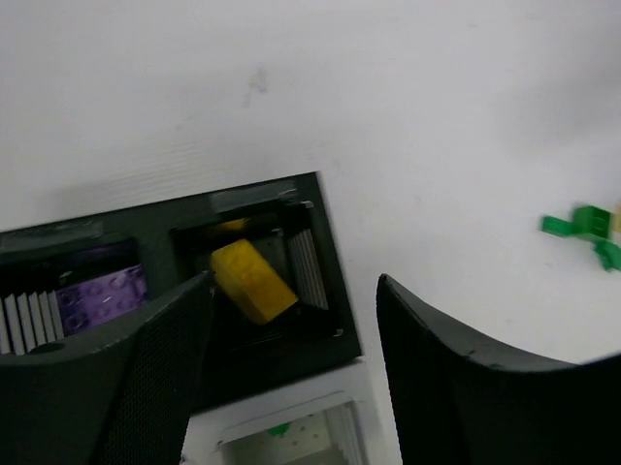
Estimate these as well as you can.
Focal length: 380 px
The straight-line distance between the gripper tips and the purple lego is 18.3 centimetres.
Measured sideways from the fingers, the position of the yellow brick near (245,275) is 3.8 centimetres to the left.
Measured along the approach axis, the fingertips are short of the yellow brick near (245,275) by 5.8 centimetres.
